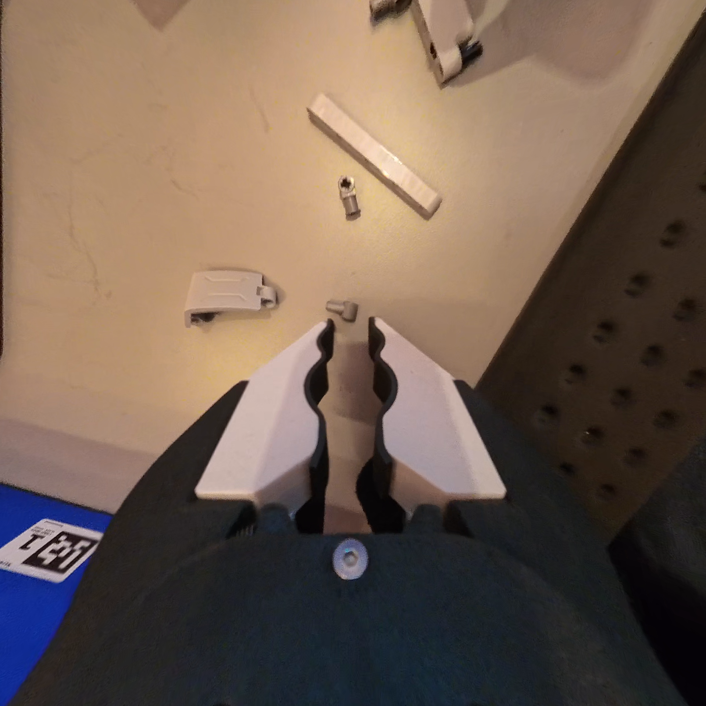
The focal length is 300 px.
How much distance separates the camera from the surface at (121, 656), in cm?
~4.0 centimetres

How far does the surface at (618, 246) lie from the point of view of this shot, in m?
~0.122 metres

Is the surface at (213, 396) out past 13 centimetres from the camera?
yes

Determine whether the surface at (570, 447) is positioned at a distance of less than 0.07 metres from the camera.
no

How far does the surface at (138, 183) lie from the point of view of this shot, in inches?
~5.7 inches

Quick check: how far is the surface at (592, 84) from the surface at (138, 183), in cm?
~20.9 centimetres

